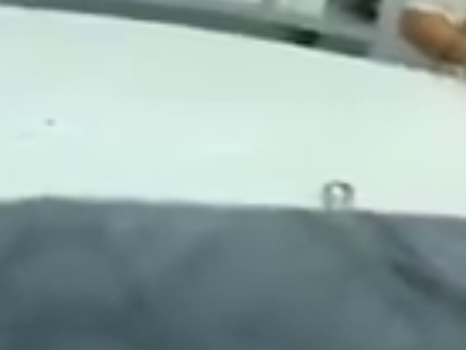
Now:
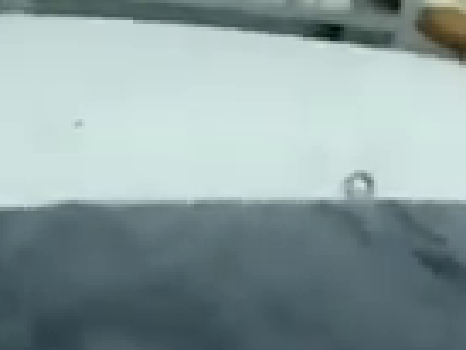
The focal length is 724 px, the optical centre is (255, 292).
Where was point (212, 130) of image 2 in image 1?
[189, 132]
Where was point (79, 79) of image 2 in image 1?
[55, 73]
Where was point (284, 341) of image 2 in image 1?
out of view
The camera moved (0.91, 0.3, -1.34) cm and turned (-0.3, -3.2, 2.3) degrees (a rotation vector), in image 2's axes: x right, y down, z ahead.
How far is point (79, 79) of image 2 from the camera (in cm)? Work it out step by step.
Match in image 1: (55, 73)
Lens distortion: too large to triangulate
Estimated depth ~ 69.5 cm
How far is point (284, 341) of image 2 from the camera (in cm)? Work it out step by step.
Match in image 1: out of view, so can't triangulate
Estimated depth ~ 32.0 cm
